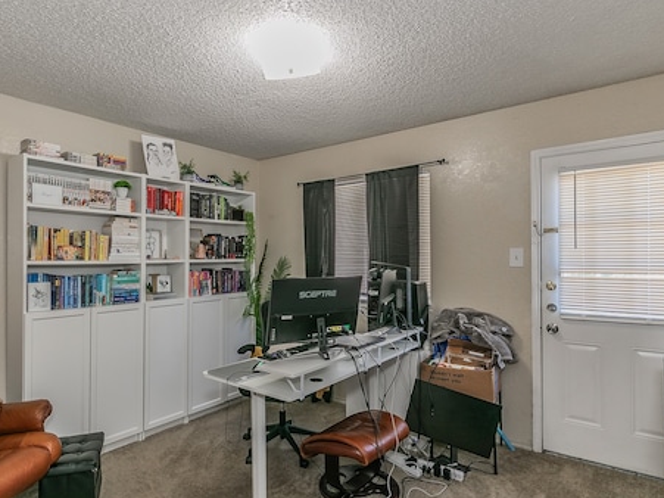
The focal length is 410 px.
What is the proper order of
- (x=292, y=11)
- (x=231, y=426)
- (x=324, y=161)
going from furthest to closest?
(x=324, y=161), (x=231, y=426), (x=292, y=11)

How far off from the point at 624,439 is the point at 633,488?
1.03 ft

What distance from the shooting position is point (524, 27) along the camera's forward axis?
2194 mm

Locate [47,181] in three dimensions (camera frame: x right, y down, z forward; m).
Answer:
(-1.99, -0.47, 2.68)

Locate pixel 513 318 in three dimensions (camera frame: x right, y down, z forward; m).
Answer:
(1.33, 0.53, 3.27)

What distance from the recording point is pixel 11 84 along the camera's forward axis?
249 cm

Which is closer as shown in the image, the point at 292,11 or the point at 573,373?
the point at 292,11

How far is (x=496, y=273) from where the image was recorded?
132 inches

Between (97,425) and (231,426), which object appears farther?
(231,426)

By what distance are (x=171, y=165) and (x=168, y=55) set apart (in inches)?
53.1

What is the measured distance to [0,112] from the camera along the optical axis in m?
2.61

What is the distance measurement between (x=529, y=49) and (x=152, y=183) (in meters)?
2.86

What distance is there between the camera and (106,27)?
6.37 feet

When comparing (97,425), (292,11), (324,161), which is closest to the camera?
(292,11)

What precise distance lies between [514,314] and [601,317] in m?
0.51

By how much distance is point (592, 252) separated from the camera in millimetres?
3049

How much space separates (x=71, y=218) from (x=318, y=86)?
6.87 ft

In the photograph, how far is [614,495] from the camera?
101 inches

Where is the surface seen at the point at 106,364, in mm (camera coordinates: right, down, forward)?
(-1677, 860, 2857)

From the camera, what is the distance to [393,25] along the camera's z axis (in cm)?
210

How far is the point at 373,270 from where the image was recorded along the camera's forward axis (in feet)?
10.4

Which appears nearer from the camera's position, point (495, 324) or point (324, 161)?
point (495, 324)

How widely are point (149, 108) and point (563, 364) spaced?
11.6 ft
